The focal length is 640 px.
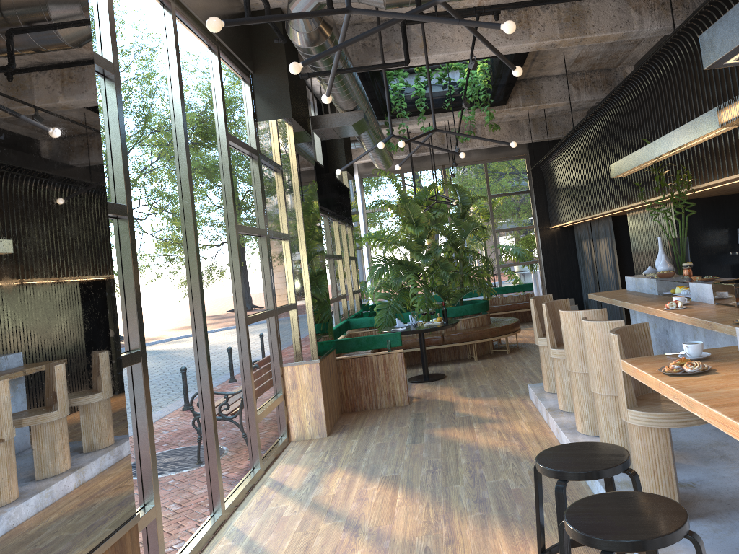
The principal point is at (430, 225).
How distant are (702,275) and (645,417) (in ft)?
18.3

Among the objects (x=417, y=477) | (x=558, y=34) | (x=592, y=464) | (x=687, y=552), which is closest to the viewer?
(x=592, y=464)

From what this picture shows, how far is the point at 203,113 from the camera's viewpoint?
206 inches

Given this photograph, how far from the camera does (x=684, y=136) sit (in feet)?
16.6

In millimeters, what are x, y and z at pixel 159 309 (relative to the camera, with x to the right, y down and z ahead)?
(-1686, 519, 3991)

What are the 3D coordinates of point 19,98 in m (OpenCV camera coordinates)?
(-1.37, -0.42, 2.13)

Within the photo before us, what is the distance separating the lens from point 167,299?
13.5ft

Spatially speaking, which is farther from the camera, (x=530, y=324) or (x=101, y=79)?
(x=530, y=324)

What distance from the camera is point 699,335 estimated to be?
5.24m

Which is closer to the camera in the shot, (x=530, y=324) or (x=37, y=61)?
(x=37, y=61)

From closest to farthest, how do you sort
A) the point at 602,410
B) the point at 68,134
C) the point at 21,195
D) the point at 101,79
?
the point at 21,195
the point at 68,134
the point at 101,79
the point at 602,410

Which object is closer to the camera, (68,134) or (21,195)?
(21,195)

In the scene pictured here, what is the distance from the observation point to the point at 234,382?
519 cm

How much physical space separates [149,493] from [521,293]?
11.6 m

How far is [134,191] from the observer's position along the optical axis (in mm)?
3839

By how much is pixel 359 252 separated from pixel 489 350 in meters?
2.75

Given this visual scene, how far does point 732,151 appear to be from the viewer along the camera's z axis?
18.3 feet

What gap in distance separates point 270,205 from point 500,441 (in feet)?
10.6

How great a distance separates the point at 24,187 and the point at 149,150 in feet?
6.92

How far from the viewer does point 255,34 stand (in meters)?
6.67

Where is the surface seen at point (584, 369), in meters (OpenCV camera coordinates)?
(1.19, 1.11, 4.93)

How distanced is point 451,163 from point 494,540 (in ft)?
37.9

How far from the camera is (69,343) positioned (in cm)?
224
